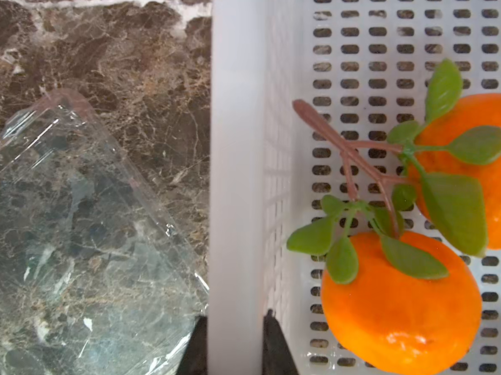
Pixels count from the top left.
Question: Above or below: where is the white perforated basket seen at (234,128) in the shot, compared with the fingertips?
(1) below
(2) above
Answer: 2

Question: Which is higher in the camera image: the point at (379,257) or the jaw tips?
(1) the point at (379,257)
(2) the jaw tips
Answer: 1

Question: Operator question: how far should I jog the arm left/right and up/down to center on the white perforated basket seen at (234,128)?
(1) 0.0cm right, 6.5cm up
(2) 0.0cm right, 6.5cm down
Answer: 1

